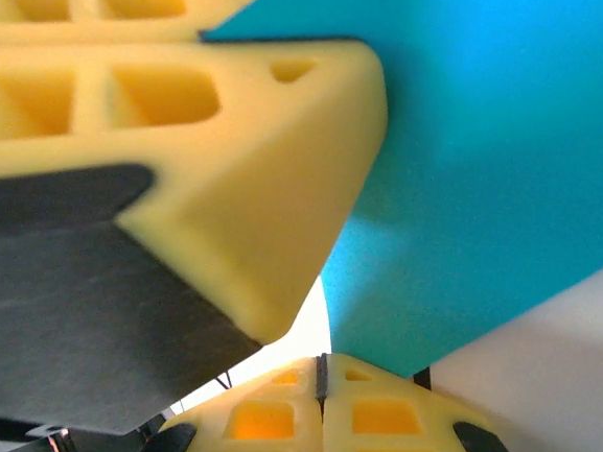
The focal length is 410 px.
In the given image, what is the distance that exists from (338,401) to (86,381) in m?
0.039

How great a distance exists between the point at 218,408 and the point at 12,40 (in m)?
0.058

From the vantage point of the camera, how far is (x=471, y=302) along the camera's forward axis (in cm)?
6.2

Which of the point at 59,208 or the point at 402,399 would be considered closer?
the point at 59,208

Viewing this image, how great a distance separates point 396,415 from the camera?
0.230 ft

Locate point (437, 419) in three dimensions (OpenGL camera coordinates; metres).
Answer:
(0.021, -0.030, -0.063)

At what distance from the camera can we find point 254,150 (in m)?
0.037

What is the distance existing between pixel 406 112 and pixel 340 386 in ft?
0.158

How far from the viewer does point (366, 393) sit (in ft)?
0.234

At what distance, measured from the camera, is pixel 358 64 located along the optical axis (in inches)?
1.92

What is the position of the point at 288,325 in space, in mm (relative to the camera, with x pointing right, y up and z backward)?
(-2, -13, -54)

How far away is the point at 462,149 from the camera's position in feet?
0.181

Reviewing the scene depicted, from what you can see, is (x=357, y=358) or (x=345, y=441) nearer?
(x=345, y=441)

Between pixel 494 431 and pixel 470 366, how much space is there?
0.038 feet

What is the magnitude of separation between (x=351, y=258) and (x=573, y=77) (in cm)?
4.8

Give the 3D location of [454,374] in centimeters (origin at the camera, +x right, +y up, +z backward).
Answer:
(2.7, -2.6, -7.1)

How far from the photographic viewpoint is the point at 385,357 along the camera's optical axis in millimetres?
84

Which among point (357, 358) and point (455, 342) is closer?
point (455, 342)

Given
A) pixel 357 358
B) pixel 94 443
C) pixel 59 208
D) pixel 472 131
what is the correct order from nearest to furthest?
pixel 59 208 < pixel 472 131 < pixel 357 358 < pixel 94 443

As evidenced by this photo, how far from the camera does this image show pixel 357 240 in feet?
0.255

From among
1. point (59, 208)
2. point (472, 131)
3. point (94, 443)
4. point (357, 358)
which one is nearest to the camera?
point (59, 208)

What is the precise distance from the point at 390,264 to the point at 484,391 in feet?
0.085

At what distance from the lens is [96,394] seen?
50 mm
